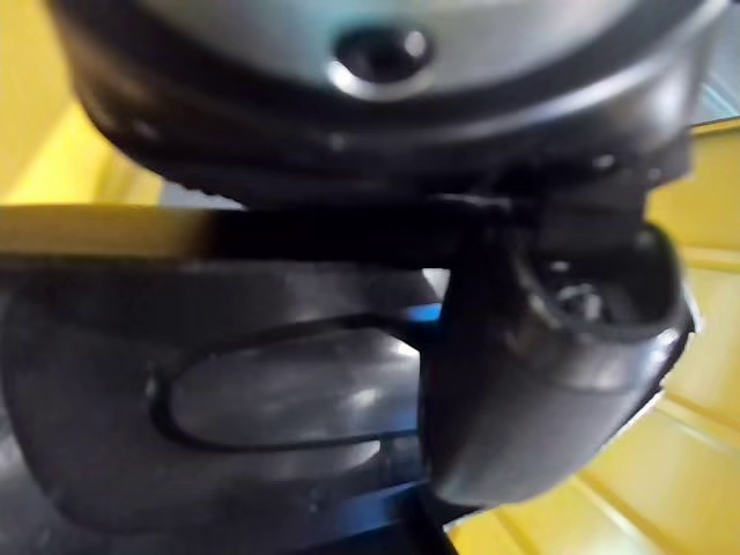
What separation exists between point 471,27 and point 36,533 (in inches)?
5.00

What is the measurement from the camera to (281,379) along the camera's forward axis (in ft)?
0.26

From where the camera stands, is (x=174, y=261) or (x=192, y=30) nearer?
(x=192, y=30)

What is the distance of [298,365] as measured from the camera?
7.9 cm

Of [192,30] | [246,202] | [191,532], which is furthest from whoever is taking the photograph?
[191,532]

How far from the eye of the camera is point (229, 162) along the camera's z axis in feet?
0.18

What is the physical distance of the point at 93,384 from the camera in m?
0.07

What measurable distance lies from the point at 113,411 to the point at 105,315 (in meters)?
0.02

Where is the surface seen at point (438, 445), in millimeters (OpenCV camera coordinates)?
(11, 30, 69)

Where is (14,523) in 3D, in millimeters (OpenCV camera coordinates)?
(-80, 49, 71)

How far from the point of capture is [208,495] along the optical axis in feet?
0.28

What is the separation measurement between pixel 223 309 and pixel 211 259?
0.41 inches

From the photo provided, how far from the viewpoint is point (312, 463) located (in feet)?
0.29

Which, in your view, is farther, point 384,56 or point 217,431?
point 217,431

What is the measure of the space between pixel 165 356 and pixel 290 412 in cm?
2.9

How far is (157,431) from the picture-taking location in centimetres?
7.7

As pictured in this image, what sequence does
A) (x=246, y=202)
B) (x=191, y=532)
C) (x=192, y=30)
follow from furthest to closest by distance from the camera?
(x=191, y=532)
(x=246, y=202)
(x=192, y=30)

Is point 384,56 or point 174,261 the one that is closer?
point 384,56

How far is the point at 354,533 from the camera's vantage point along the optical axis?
100 millimetres

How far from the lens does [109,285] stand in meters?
0.07

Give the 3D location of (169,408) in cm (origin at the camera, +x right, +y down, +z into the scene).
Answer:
(-4.8, 2.5, 7.6)

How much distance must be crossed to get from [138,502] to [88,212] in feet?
0.22

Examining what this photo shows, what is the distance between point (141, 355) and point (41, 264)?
0.079 feet
